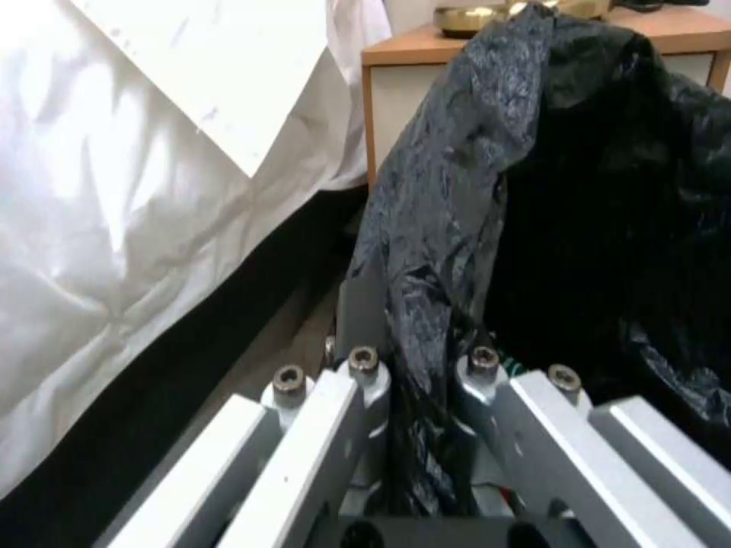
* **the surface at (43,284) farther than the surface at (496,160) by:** 11.2 cm
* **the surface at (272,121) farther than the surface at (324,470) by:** 19.7 cm
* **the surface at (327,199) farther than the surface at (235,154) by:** 34.0 cm
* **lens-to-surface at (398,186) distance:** 12.9 cm
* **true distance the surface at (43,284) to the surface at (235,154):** 13.1 cm
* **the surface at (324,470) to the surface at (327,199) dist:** 55.0 cm
